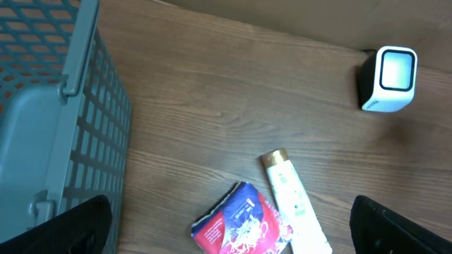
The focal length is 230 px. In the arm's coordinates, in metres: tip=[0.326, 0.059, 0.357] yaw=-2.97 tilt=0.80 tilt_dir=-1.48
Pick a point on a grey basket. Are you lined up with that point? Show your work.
Grey basket: at (66, 109)
Where the gripper would land if it went straight down: (209, 207)
Gap right in the picture ≈ -0.137 m
Gap up in the picture ≈ 0.083 m
Picture right, in the arm's axes = (cos(yaw), sin(yaw)) = (cos(-2.97), sin(-2.97)) = (-0.985, -0.171)
Picture up, in the arm's axes = (-sin(yaw), cos(yaw)) = (0.171, -0.985)
Move = gap right * picture right + gap up * picture up = -0.137 * (-0.985, -0.171) + 0.083 * (0.171, -0.985) = (0.149, -0.058) m
Goal = tip + move = (0.326, 0.059) + (0.149, -0.058) = (0.475, 0.001) m
Length of the move = sqrt(0.149^2 + (-0.058)^2) = 0.160 m
Lined up (within 0.02 m)? 0.160 >= 0.02, so no
